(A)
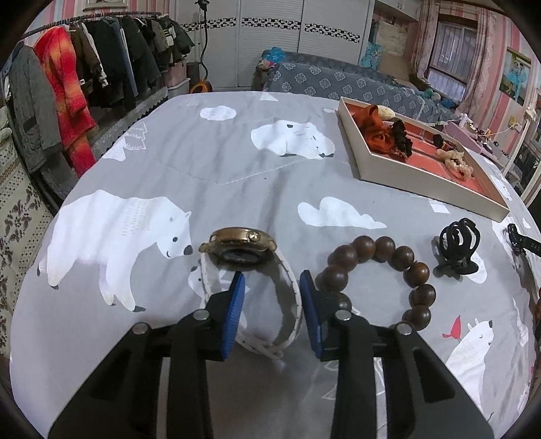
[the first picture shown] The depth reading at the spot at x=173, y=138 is 24.0 centimeters.
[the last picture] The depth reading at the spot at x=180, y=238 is 14.9 centimeters.
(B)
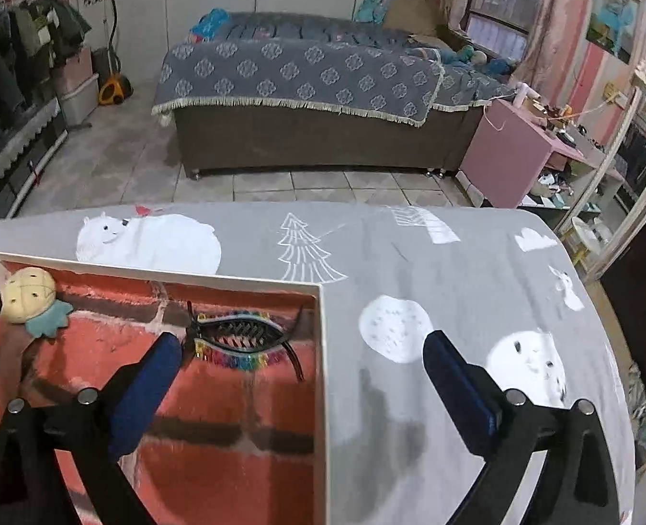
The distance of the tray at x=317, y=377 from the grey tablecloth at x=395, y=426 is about 6.5 centimeters.
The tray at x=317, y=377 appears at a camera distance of 17.1 centimeters.
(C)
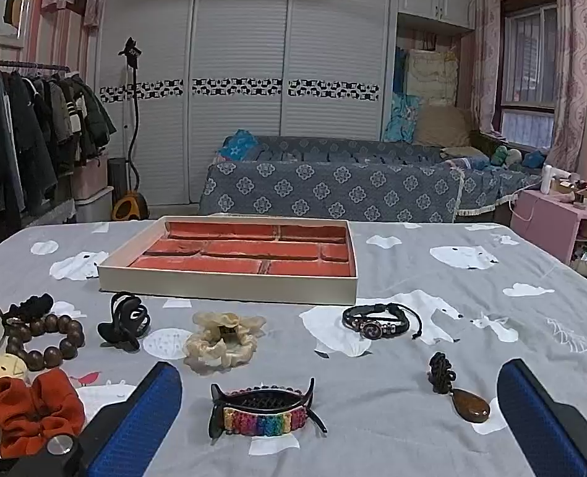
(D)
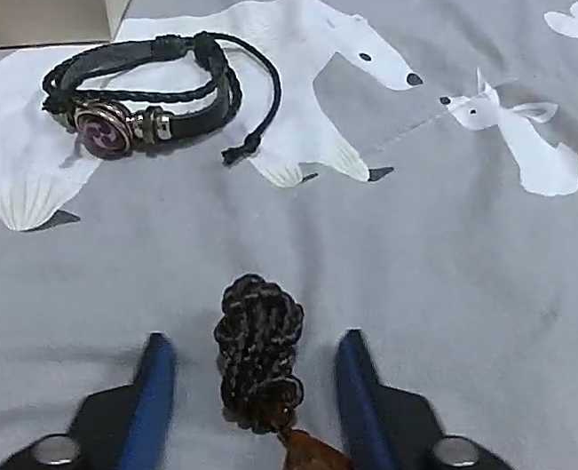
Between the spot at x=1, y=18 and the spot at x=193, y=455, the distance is 18.8 centimeters.
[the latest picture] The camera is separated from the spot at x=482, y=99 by 19.2 centimeters.
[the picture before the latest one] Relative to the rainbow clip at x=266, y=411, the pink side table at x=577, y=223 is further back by 119.5 centimeters.
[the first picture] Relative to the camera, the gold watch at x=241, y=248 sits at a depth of 12.0 centimeters.
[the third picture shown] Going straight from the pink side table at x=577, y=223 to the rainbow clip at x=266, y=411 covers 181.4 centimeters.
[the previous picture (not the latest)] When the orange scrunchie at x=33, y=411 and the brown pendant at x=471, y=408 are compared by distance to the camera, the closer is the orange scrunchie.
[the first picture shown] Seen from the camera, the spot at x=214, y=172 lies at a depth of 20.2 centimeters.
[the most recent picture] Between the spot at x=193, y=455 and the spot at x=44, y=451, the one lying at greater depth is the spot at x=193, y=455.
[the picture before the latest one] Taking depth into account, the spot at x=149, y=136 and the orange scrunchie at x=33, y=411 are 375.0 centimeters apart.
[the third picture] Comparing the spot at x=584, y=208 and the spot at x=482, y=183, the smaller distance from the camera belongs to the spot at x=584, y=208.
